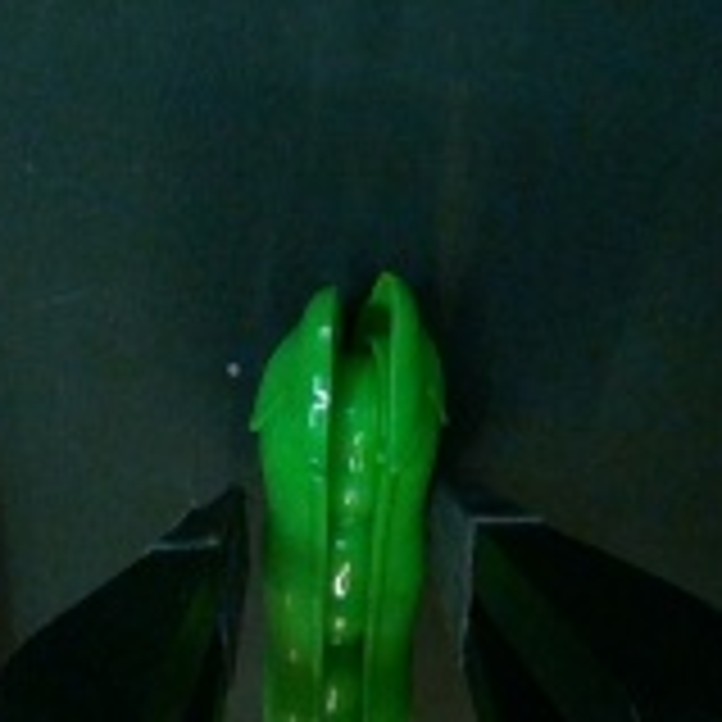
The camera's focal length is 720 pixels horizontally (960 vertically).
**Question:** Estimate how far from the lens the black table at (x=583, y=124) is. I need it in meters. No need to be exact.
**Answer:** Around 0.13 m.

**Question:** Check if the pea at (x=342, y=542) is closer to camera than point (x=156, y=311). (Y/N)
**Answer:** Y.

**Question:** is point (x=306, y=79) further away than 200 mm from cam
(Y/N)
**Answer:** N.

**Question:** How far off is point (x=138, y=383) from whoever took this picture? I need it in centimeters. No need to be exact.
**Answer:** Around 15 cm.

